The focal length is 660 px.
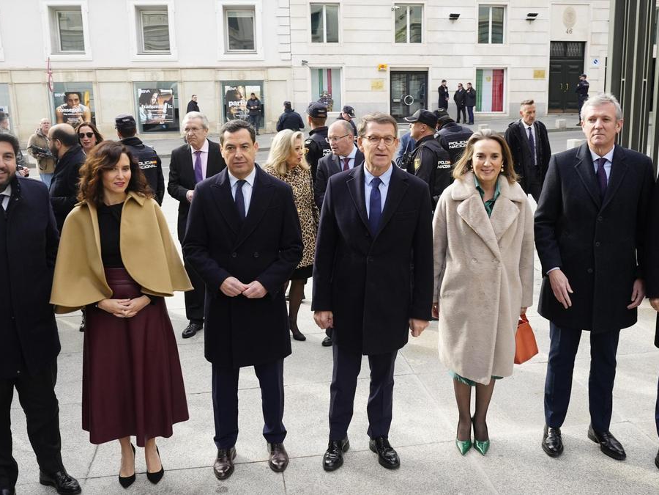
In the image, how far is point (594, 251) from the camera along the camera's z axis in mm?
3863

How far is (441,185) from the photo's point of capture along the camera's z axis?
679cm

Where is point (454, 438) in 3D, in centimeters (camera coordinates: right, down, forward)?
(82, 125, 430)

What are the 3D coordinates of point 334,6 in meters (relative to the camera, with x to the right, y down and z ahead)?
(0.21, -10.26, 28.18)

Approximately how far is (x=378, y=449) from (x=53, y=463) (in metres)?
1.90

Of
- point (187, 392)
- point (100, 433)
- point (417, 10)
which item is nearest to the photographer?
point (100, 433)

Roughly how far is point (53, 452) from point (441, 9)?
27.4m

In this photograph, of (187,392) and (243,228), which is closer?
(243,228)

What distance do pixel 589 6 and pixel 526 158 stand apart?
951 inches

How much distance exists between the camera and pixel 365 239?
382cm

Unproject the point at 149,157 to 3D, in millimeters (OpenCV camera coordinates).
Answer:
(-1767, -887, 6551)

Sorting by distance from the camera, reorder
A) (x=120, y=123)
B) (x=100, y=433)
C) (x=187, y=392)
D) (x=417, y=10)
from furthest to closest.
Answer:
(x=417, y=10)
(x=120, y=123)
(x=187, y=392)
(x=100, y=433)

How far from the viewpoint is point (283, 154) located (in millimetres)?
5746

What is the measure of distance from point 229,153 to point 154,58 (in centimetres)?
2608

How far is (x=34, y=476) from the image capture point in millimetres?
4026

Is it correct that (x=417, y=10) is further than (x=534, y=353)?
Yes

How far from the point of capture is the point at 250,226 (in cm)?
386

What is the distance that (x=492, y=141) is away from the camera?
3.84m

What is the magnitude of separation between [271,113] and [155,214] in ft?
83.8

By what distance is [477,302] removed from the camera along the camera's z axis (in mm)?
3865

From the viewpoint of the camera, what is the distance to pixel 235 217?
387 cm

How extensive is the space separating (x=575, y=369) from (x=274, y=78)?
2485cm

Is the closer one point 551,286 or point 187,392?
point 551,286
